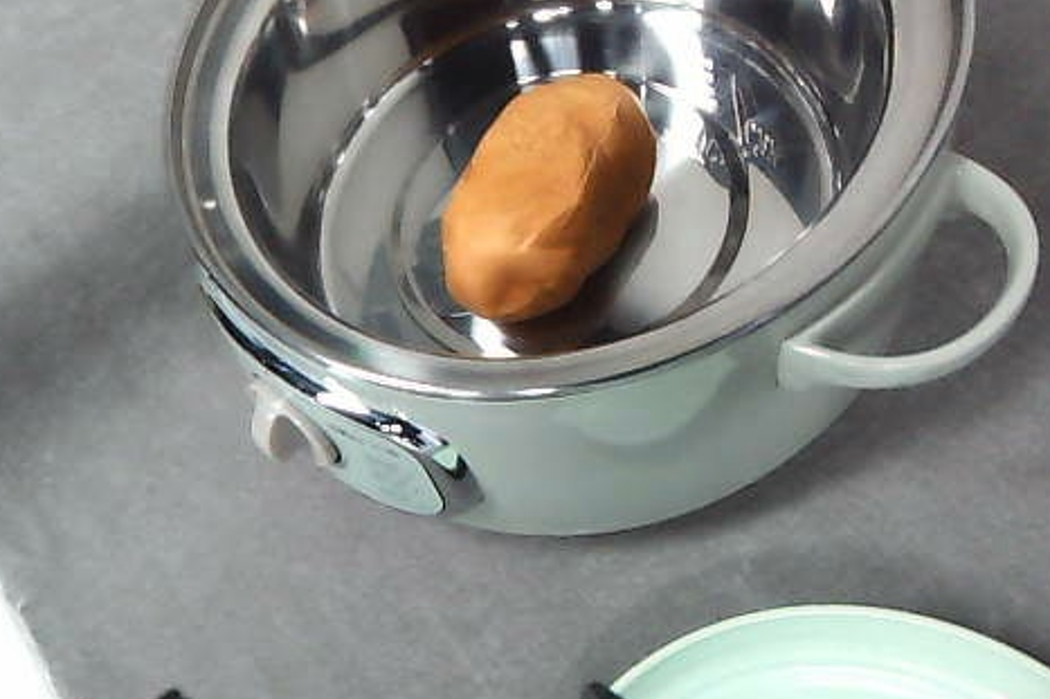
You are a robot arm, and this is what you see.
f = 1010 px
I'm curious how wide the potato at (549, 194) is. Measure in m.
0.060
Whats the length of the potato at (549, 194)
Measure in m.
0.090
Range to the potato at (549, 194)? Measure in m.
0.326
